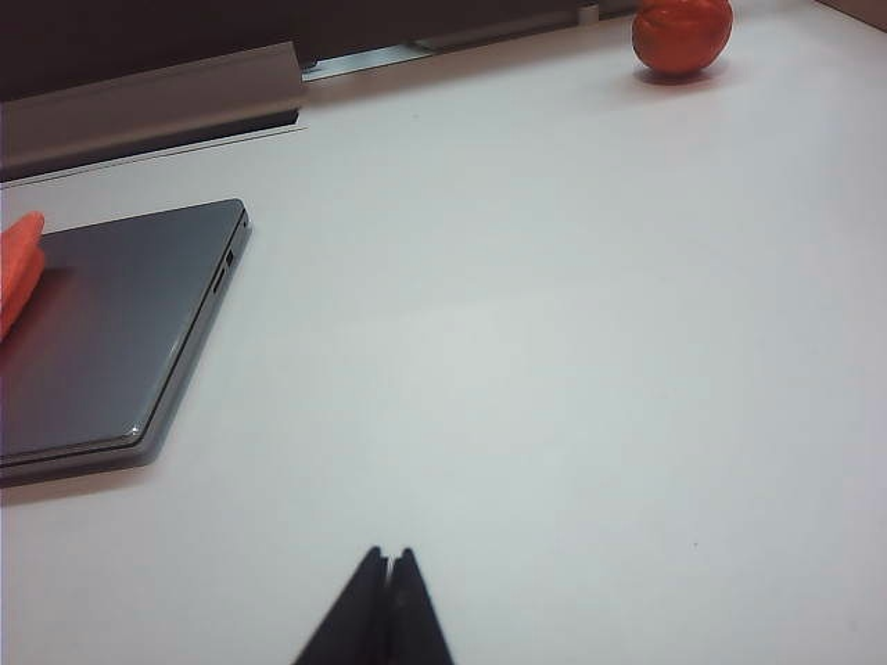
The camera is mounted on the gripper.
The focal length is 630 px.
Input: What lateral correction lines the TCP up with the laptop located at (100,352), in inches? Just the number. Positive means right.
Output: -7.1
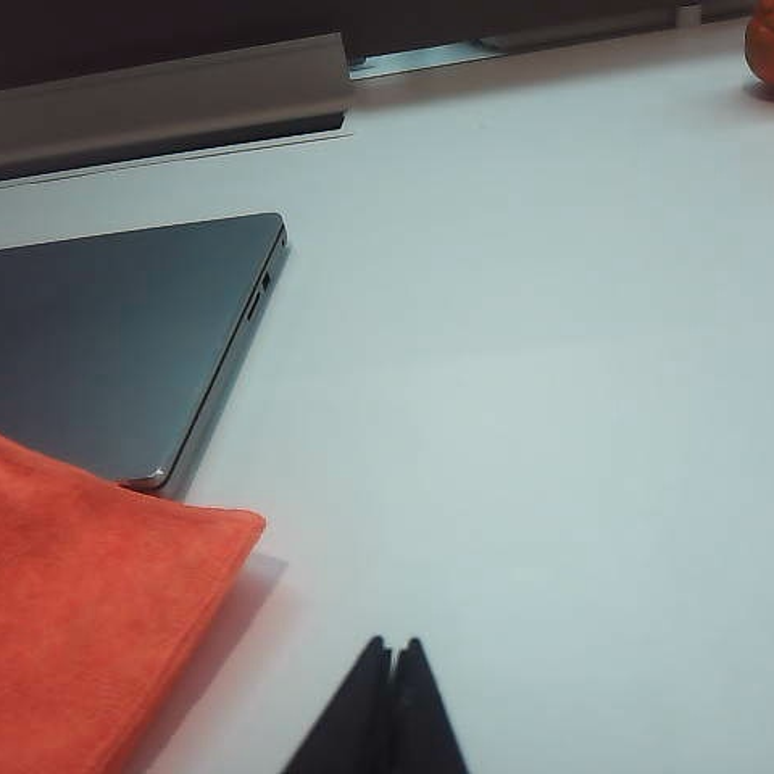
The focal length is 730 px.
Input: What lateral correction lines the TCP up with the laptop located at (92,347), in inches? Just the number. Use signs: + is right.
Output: -7.0
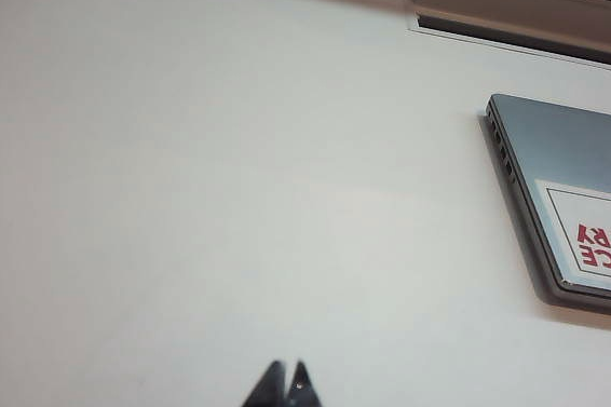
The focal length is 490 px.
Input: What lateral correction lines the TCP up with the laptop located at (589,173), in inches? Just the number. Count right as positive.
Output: +7.8
